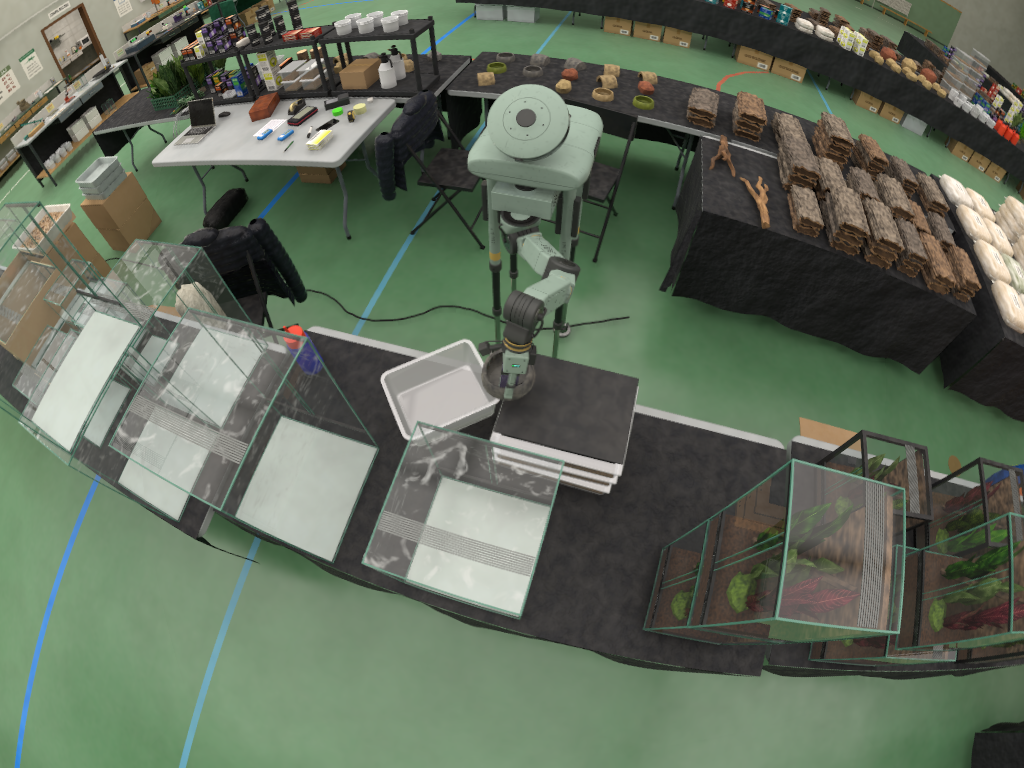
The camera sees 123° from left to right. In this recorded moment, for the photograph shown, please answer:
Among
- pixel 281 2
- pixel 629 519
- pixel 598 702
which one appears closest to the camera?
pixel 629 519

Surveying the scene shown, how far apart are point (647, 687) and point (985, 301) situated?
303.5 cm

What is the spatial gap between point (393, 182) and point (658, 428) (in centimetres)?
199.5

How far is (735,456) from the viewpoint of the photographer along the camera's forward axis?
144.6 cm

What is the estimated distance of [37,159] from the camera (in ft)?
11.91

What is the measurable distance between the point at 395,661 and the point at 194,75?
15.530 ft

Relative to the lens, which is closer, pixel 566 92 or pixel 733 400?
pixel 733 400

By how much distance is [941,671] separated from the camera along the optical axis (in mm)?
1081

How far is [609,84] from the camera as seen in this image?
266.5 cm

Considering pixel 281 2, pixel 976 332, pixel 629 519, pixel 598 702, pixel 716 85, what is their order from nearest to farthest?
pixel 629 519 → pixel 598 702 → pixel 976 332 → pixel 716 85 → pixel 281 2

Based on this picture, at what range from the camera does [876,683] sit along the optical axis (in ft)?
5.12

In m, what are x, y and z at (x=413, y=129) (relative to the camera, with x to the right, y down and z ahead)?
(-0.544, -1.407, 2.335)

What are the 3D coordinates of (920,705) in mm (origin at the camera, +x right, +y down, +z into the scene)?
(2186, 1720, 1442)

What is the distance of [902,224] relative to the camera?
1880mm

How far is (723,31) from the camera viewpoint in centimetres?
449.5

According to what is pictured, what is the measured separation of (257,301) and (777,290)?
275.0 cm

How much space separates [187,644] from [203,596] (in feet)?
0.92

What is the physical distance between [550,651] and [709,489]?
1009 mm

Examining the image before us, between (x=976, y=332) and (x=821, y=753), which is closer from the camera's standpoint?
(x=821, y=753)

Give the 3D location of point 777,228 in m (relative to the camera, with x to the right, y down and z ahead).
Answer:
(1.307, -0.766, 2.006)

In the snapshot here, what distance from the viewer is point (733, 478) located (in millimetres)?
1408

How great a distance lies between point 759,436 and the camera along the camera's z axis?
58.25 inches

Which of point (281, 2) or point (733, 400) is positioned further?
point (281, 2)
